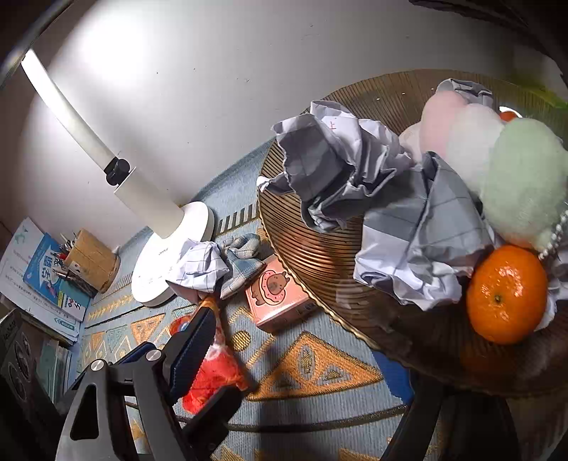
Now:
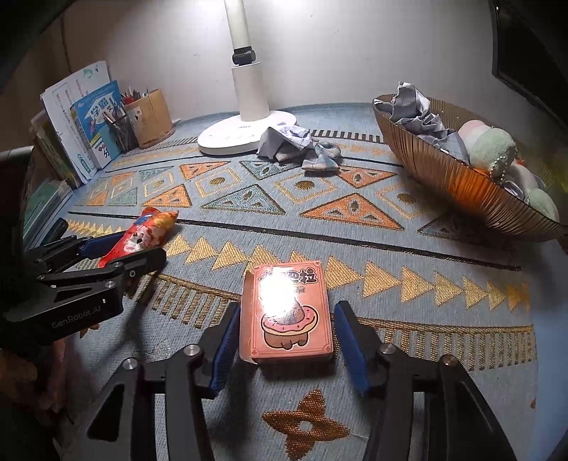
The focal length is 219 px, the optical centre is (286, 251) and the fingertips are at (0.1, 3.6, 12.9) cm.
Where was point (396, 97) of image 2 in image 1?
[287, 162]
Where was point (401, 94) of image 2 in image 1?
[292, 152]
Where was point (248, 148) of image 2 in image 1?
[171, 292]
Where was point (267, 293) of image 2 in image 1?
out of view
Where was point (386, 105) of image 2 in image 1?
[279, 181]
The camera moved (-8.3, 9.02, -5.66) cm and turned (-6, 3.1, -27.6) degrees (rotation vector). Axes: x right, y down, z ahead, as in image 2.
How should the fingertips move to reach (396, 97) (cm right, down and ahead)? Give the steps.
Same point in image 1: (287, 162)
Lens distortion: too large to triangulate
Depth by eye ≈ 14.2 cm
Right of the camera ≈ 9.9 cm
Down from the camera ≈ -13.8 cm
Offset = (right, down, depth) − fingertips = (9.9, -13.8, 14.2) − (0.1, 3.6, 12.9) = (9.8, -17.4, 1.3) cm
Between the fingers? no
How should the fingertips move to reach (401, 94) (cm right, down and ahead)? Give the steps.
Same point in image 1: (292, 152)
Lens distortion: too large to triangulate
Depth by eye ≈ 13.6 cm
Right of the camera ≈ 10.1 cm
Down from the camera ≈ -13.8 cm
Offset = (right, down, depth) − fingertips = (10.1, -13.8, 13.6) − (0.1, 3.6, 12.9) = (10.0, -17.4, 0.7) cm
Between the fingers? no
